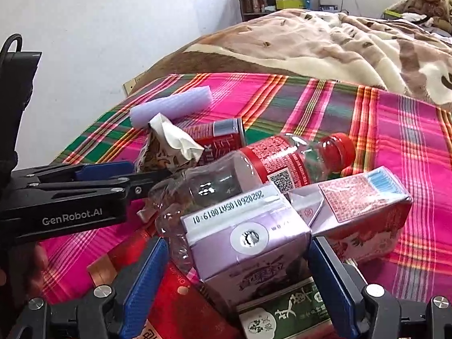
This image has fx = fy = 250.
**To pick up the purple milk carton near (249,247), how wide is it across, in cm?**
That'd be about 5.1 cm.

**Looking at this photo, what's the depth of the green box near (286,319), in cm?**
Approximately 10.7 cm.

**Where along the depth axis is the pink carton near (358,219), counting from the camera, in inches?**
4.6 in.

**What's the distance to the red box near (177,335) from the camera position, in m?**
I'd say 0.118 m.

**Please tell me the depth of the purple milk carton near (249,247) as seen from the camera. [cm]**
It's roughly 10.3 cm from the lens.

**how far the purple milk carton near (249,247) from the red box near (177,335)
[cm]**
My estimate is 7.3 cm.

